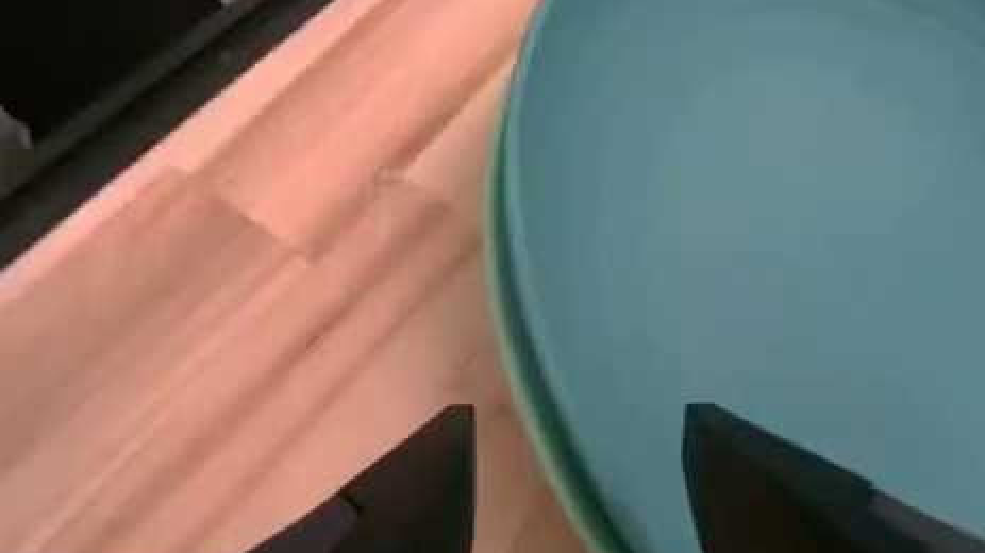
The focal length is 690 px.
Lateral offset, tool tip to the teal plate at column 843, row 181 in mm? right by 84 millimeters
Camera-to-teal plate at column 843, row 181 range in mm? 197 millimeters
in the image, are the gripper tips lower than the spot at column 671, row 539 no
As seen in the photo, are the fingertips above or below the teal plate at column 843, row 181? below
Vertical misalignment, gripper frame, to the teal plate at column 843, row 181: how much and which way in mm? up by 22 millimeters
